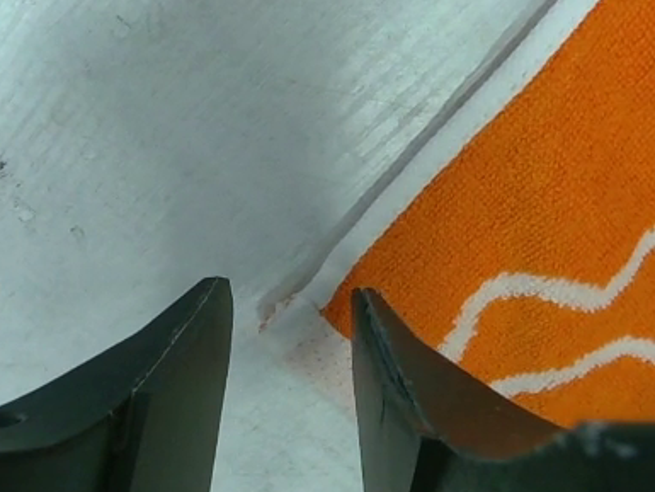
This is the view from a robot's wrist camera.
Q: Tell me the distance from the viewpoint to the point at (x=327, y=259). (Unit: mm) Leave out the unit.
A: 158
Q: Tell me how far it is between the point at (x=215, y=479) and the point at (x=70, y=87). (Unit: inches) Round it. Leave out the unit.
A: 4
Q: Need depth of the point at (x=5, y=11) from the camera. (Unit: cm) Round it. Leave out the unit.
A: 12
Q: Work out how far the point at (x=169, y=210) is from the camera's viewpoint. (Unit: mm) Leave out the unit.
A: 147
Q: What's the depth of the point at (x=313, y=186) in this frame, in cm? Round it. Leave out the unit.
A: 15
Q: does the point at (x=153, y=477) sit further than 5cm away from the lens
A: Yes
